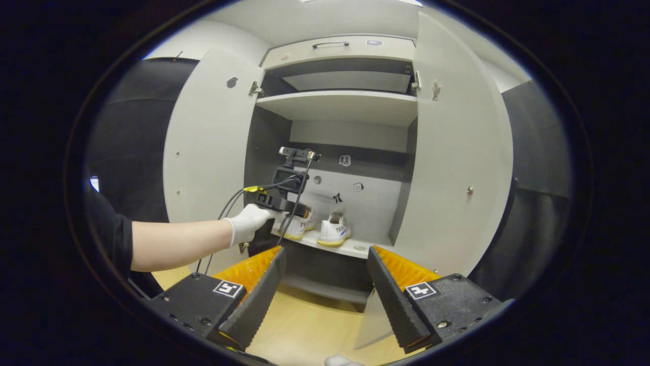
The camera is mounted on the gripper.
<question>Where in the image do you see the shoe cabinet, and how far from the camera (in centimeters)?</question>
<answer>350,107, 43.0 cm</answer>
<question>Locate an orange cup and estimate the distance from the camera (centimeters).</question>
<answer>not in frame</answer>
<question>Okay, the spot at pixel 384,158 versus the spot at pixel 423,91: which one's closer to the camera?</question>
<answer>the spot at pixel 423,91</answer>
